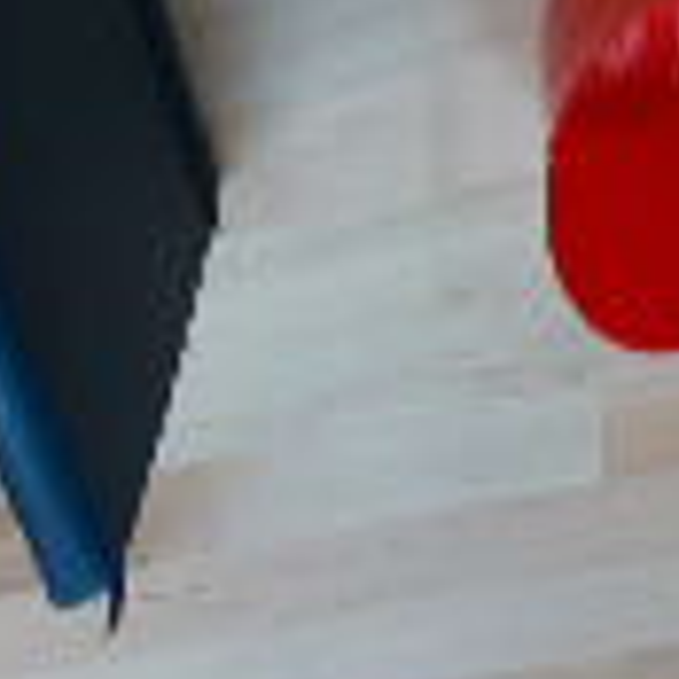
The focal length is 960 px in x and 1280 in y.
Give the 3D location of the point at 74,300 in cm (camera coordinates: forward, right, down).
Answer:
(22.8, -6.1, -0.7)

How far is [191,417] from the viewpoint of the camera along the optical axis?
37.9cm

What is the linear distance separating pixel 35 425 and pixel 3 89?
5.5cm

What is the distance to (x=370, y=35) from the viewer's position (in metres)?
0.318

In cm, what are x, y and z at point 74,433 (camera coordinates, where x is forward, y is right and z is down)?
(21.7, -5.8, 1.5)

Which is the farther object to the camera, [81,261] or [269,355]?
[269,355]

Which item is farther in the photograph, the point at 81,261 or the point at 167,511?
the point at 167,511

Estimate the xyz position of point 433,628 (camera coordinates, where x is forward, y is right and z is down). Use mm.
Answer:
(419, 41, 93)

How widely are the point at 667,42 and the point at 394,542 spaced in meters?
0.184

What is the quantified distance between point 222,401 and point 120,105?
123 millimetres

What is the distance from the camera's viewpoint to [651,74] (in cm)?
32.6

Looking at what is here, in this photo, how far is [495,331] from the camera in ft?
1.185

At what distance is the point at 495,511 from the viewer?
1.293 feet

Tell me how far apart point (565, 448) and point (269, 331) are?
0.404 feet

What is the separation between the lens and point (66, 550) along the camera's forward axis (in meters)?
0.217

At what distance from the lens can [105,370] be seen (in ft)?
0.777

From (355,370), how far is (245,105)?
8.8cm

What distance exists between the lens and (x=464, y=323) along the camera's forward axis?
0.360m

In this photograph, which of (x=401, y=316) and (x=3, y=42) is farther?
(x=401, y=316)

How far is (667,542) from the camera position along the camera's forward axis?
399mm

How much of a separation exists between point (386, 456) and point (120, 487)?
0.550 ft
